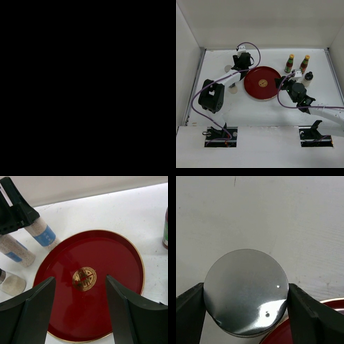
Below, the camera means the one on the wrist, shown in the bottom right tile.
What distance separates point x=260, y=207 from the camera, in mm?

318 millimeters.

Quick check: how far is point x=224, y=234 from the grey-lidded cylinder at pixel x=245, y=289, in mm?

187 millimeters.

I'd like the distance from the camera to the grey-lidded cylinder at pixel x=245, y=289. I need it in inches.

5.2 inches.

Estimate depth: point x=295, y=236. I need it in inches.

12.0 inches.

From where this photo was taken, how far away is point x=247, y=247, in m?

0.299 meters.

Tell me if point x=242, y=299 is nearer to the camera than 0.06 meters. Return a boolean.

False

